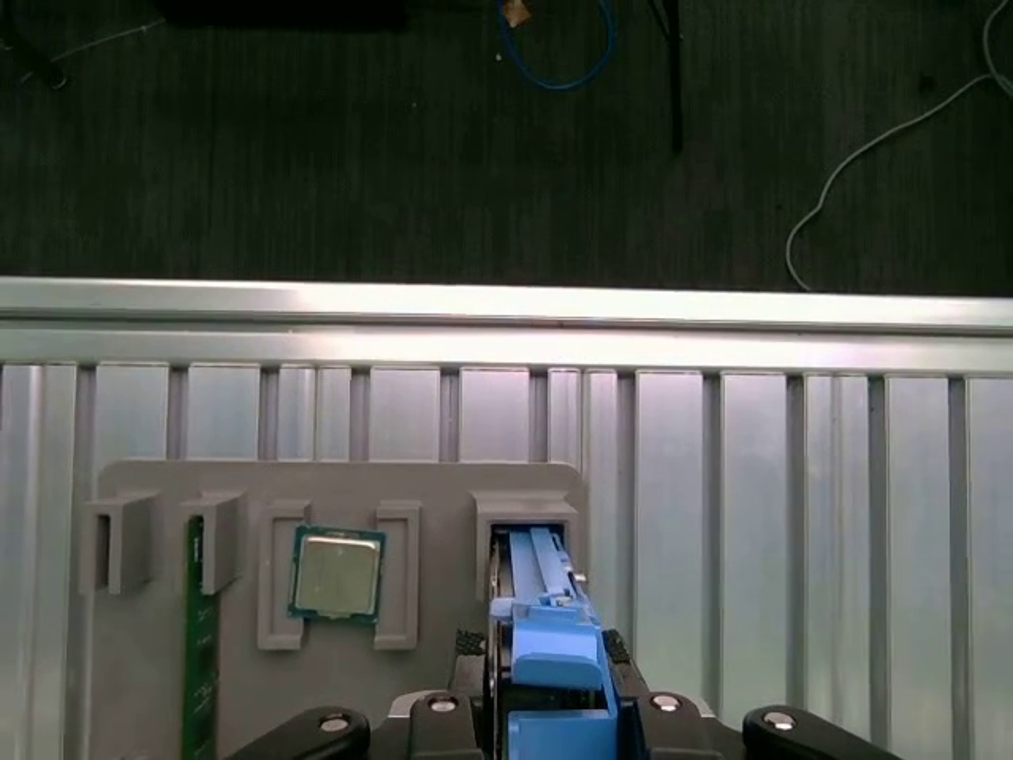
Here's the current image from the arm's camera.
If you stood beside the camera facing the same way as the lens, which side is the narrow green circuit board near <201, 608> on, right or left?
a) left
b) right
a
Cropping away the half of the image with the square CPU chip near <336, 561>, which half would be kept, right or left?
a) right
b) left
a
